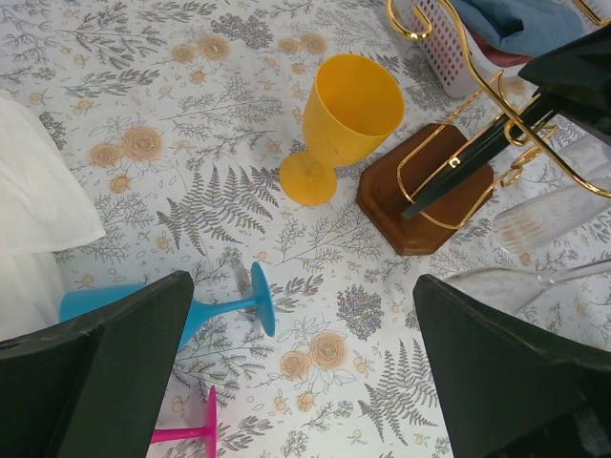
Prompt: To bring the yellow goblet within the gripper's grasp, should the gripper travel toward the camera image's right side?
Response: yes

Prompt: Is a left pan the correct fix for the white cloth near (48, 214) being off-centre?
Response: yes

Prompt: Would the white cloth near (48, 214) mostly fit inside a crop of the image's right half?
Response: no

